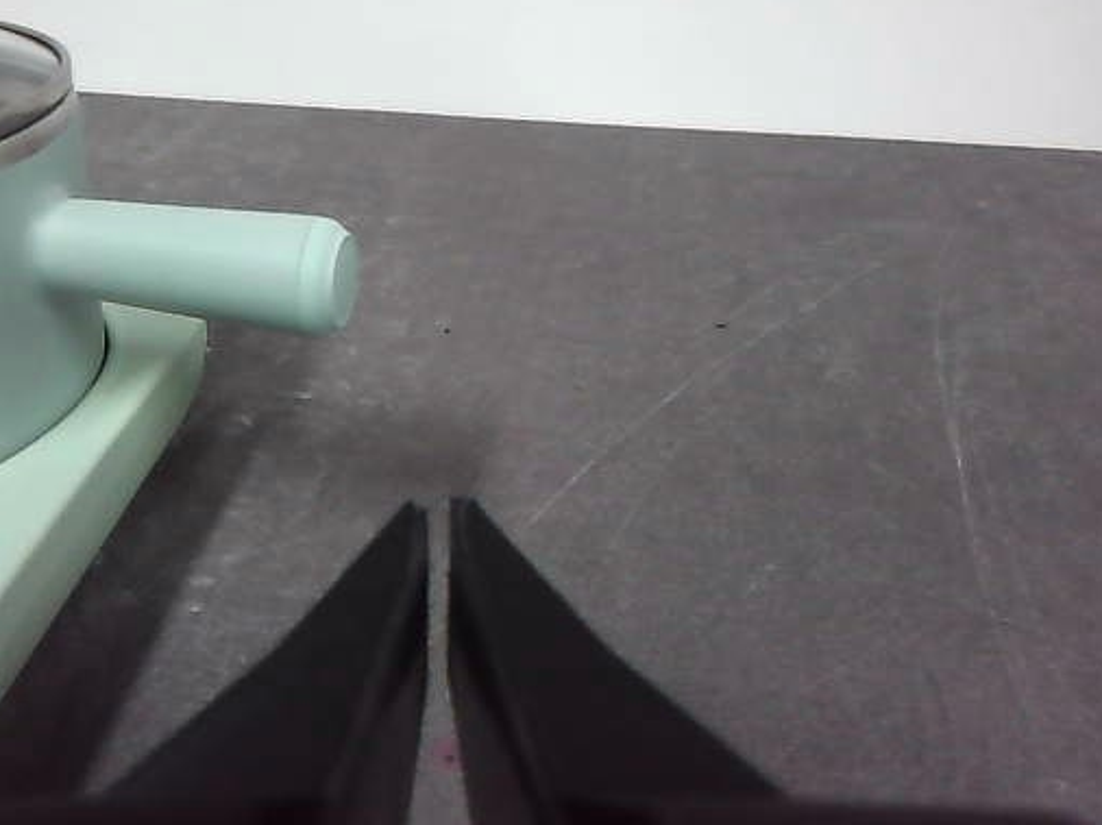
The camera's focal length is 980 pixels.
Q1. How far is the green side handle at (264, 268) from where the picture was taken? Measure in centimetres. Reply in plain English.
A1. The camera sees the green side handle at (264, 268) at a depth of 24.7 centimetres.

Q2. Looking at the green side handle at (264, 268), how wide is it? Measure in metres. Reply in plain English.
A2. The green side handle at (264, 268) has a width of 0.028 metres.

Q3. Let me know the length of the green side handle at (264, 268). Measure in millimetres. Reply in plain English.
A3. The maximum extent of the green side handle at (264, 268) is roughly 85 millimetres.

